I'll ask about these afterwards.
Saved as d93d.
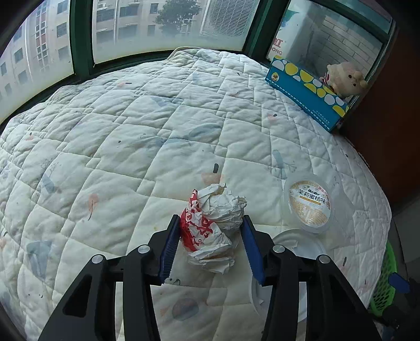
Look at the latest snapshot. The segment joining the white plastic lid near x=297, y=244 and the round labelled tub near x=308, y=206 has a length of 1.6 inches.
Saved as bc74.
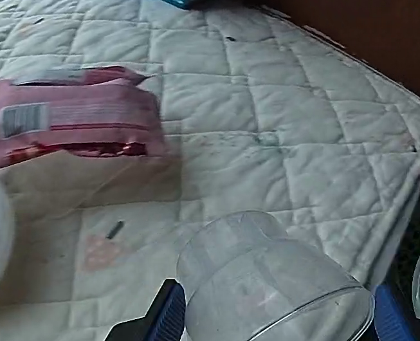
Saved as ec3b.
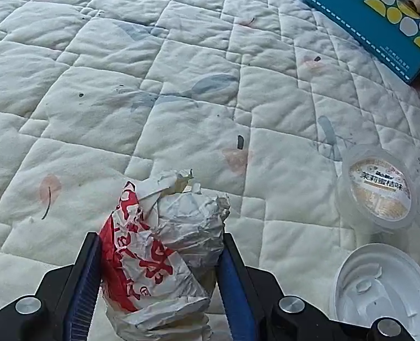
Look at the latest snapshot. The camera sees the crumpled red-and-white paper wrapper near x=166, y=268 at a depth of 3.9 inches.
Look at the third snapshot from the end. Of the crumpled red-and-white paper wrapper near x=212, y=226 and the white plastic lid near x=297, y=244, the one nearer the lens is the crumpled red-and-white paper wrapper.
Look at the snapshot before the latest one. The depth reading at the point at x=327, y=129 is 13.0 inches.
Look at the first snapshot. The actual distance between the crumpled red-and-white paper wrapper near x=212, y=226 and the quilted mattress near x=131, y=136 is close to 5.9 inches.
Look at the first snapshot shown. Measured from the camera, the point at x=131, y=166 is 6.2 inches away.
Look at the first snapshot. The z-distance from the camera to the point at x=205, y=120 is 8.6 inches.
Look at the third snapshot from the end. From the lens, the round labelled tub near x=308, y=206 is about 5.4 inches away.
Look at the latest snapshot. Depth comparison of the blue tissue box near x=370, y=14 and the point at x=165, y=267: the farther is the blue tissue box near x=370, y=14.
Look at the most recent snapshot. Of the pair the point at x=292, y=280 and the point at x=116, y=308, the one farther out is the point at x=292, y=280.
